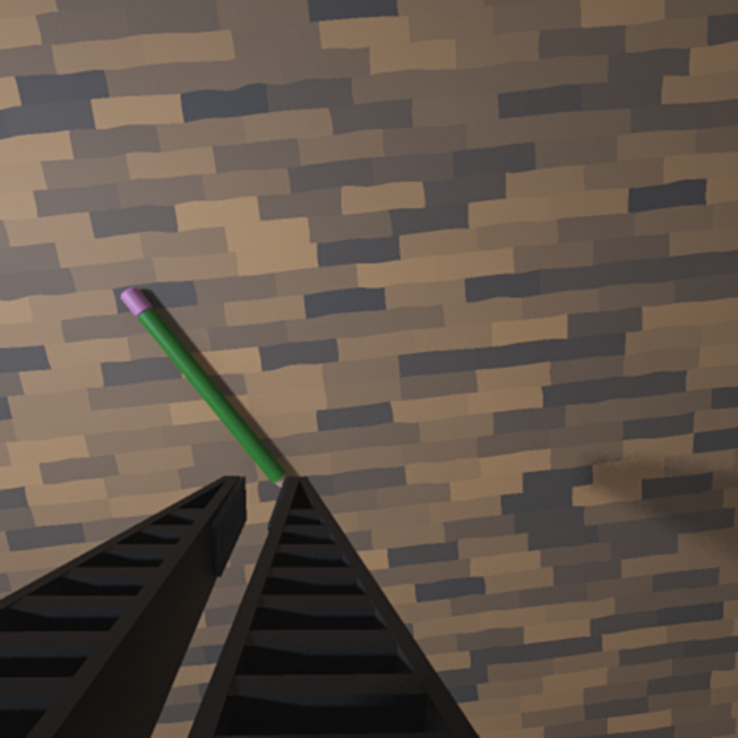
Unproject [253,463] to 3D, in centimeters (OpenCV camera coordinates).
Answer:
(-5.8, 4.8, 22.1)

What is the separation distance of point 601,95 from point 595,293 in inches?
3.47

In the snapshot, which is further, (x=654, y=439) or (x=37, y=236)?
(x=654, y=439)

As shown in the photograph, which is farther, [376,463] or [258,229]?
[376,463]

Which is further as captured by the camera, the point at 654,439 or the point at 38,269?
the point at 654,439

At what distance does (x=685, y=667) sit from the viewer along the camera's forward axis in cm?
25.3

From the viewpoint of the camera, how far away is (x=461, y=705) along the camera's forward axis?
9.90 inches

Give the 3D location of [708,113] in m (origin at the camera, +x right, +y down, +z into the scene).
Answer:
(0.156, -0.117, 0.201)

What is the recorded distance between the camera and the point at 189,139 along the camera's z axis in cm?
19.4

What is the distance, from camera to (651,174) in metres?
0.205

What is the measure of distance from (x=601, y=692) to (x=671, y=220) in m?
0.263

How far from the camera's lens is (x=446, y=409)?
8.67 inches

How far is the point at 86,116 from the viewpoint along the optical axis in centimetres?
19.0

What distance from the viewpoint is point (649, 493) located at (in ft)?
0.765

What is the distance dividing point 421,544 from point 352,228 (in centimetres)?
16.6

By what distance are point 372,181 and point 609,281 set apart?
124 mm

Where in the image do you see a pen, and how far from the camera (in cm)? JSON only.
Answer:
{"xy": [203, 384], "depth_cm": 20.5}

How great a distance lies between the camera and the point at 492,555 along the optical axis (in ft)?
0.773
